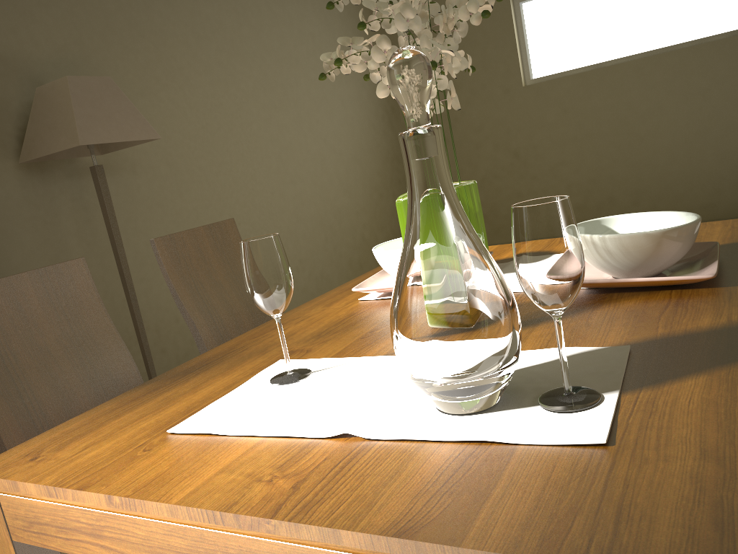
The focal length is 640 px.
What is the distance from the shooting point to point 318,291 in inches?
213

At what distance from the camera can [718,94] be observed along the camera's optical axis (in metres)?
5.50

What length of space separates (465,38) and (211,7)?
112 inches

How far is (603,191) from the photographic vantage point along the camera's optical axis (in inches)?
242

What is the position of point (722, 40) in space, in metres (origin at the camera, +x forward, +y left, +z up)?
(5.39, -2.98, 1.99)

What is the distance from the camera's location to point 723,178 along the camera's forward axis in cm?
564

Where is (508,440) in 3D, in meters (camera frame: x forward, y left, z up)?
(0.67, -0.15, -0.17)

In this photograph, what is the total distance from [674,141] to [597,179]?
74cm

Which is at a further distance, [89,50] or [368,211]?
[368,211]

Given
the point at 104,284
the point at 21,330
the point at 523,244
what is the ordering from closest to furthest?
the point at 523,244 → the point at 21,330 → the point at 104,284

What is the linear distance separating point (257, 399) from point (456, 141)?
20.0 ft

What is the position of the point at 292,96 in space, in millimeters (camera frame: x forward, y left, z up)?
(5310, 638, 1500)

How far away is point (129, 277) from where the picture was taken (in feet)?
11.1

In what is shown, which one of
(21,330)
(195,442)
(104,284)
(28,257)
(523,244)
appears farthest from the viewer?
(104,284)

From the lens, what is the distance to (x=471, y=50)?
6428 mm

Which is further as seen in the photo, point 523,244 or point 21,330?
point 21,330

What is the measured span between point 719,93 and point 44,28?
519 cm

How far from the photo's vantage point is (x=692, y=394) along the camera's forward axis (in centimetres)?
70

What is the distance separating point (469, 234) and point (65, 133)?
2.82m

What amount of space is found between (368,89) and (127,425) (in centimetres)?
585

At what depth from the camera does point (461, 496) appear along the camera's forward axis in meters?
0.59

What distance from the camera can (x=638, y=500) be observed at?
0.53m

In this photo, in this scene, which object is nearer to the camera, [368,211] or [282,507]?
[282,507]
